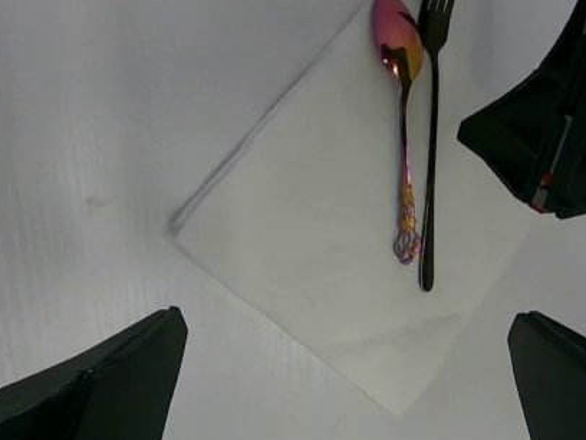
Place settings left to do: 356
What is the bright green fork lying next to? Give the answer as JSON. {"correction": "the fork is dark or black, not bright green", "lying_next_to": "a shiny multicoloured spoon"}
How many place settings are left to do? 356 place settings
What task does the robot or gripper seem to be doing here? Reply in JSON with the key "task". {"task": "arranging cutlery on a napkin, or picking it up from there"}
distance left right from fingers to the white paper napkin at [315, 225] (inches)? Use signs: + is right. -0.8
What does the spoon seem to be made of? Shiny, coloured metal
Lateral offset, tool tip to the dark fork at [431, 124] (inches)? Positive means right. 2.0
